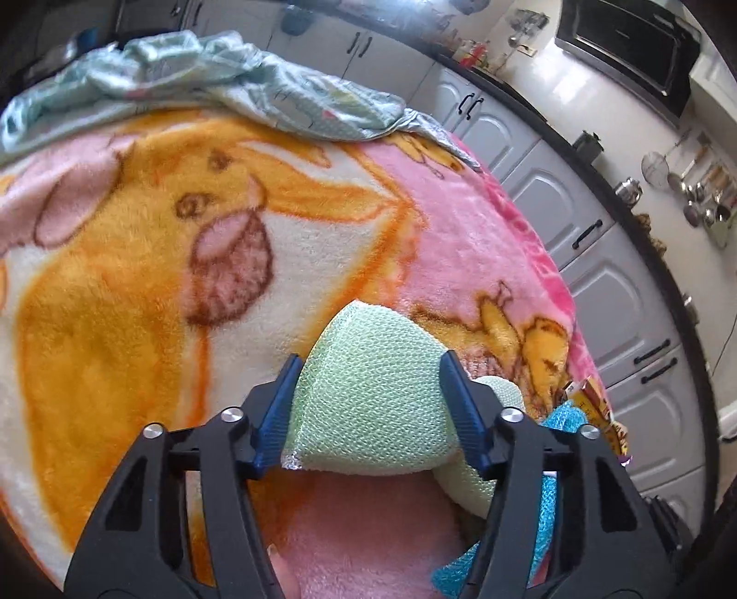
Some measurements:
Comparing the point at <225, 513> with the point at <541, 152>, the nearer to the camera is the point at <225, 513>.
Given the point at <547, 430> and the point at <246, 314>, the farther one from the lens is the point at <246, 314>.
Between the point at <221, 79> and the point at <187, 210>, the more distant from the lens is the point at <221, 79>.
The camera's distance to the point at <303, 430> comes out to 93 millimetres.
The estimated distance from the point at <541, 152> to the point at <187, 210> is 1021 millimetres.
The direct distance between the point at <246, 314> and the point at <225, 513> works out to 98 millimetres.
